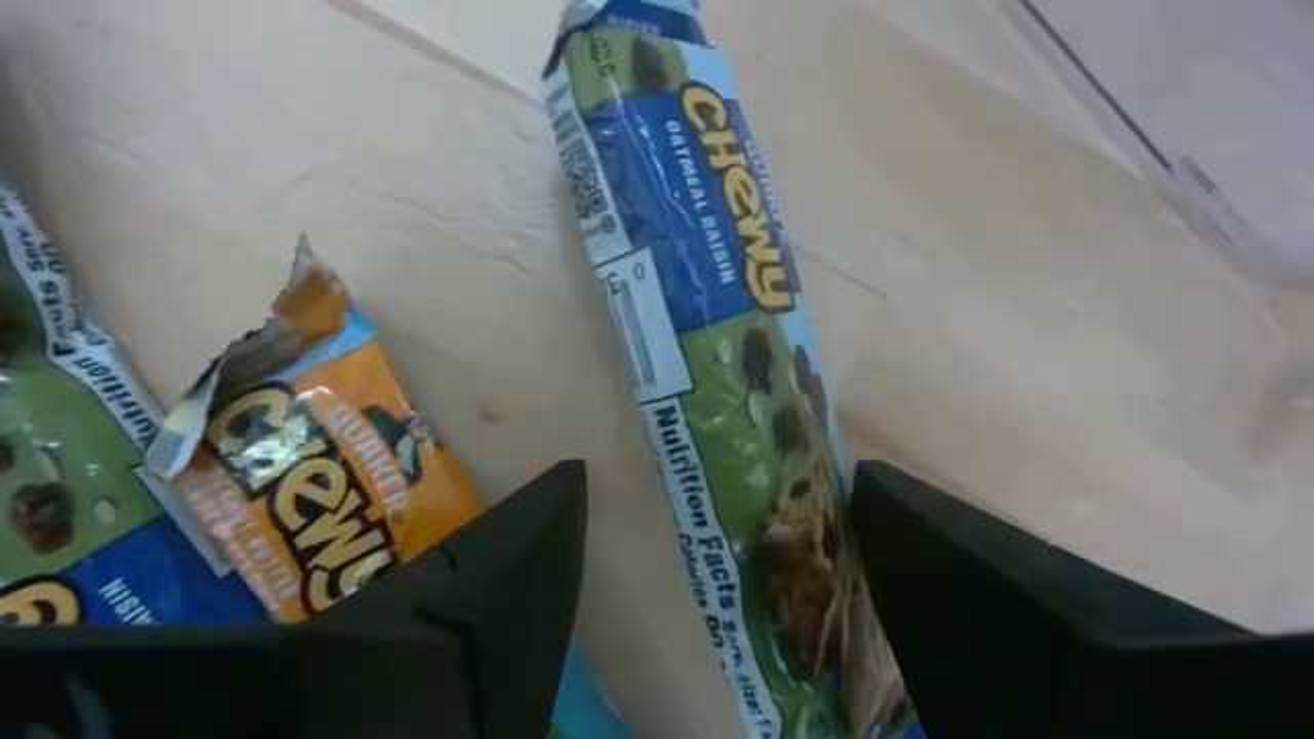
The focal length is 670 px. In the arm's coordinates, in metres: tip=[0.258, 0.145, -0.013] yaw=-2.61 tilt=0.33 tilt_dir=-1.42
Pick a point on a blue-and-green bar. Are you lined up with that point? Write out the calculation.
Blue-and-green bar: at (717, 391)
Going straight down, the gripper lands at: (722, 488)
Offset right in the picture ≈ -0.007 m
Offset up in the picture ≈ 0.018 m
Picture right, in the arm's axes = (cos(yaw), sin(yaw)) = (cos(-2.61), sin(-2.61)) = (-0.862, -0.507)
Picture up, in the arm's axes = (-sin(yaw), cos(yaw)) = (0.507, -0.862)
Move = offset right · picture right + offset up · picture up = -0.007 · (-0.862, -0.507) + 0.018 · (0.507, -0.862) = (0.015, -0.012) m
Goal = tip + move = (0.258, 0.145) + (0.015, -0.012) = (0.273, 0.133) m
Length of the move = √(0.015² + (-0.012)²) = 0.019 m
Lined up (within 0.02 m)? 0.019 < 0.02, so yes
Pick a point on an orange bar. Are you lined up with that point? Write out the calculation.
Orange bar: at (308, 483)
Going straight down, the gripper lands at: (722, 488)
Offset right in the picture ≈ -0.060 m
Offset up in the picture ≈ 0.005 m
Picture right, in the arm's axes = (cos(yaw), sin(yaw)) = (cos(-2.61), sin(-2.61)) = (-0.862, -0.507)
Picture up, in the arm's axes = (-sin(yaw), cos(yaw)) = (0.507, -0.862)
Move = offset right · picture right + offset up · picture up = -0.060 · (-0.862, -0.507) + 0.005 · (0.507, -0.862) = (0.054, 0.026) m
Goal = tip + move = (0.258, 0.145) + (0.054, 0.026) = (0.312, 0.171) m
Length of the move = √(0.054² + 0.026²) = 0.060 m
Lined up (within 0.02 m)? 0.060 ≥ 0.02, so no
